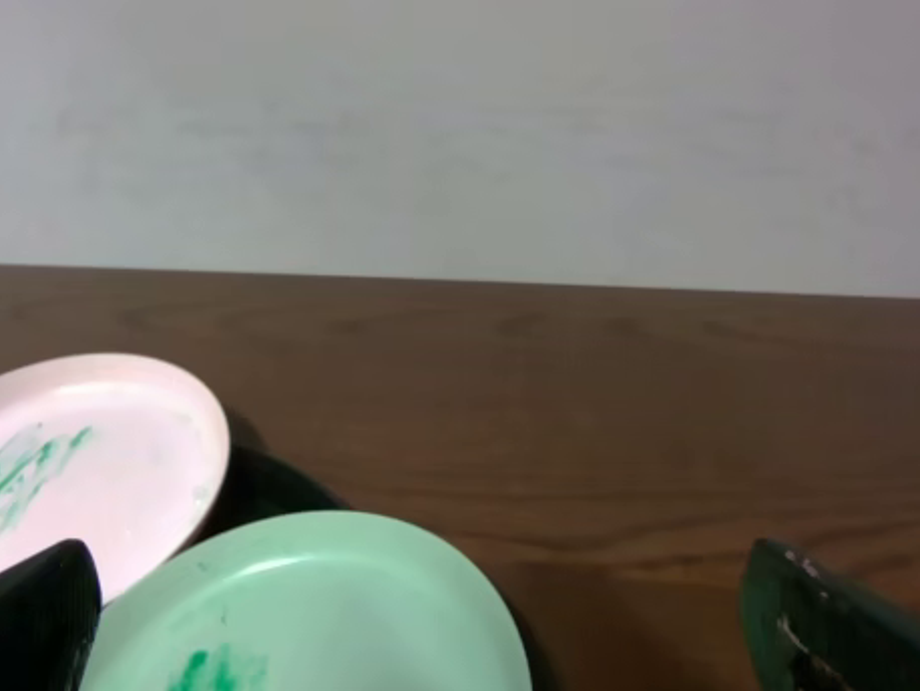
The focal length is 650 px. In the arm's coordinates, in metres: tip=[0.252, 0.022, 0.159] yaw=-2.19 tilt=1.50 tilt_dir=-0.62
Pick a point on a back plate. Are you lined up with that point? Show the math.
Back plate: pixel (33, 483)
Where the gripper would land if lowered straight down: below the picture
Offset right in the picture ≈ -0.203 m
Offset up in the picture ≈ 0.199 m
Picture right, in the arm's axes = (cos(yaw), sin(yaw)) = (cos(-2.19), sin(-2.19)) = (-0.580, -0.814)
Picture up, in the arm's axes = (-sin(yaw), cos(yaw)) = (0.814, -0.580)
Move = offset right × picture right + offset up × picture up = -0.203 × (-0.580, -0.814) + 0.199 × (0.814, -0.580) = (0.280, 0.050) m
New position = tip + move = (0.252, 0.022) + (0.280, 0.050) = (0.532, 0.072) m
Length of the move = √(0.280² + 0.050²) = 0.284 m
Lined up (within 0.02 m)? 0.284 ≥ 0.02, so no
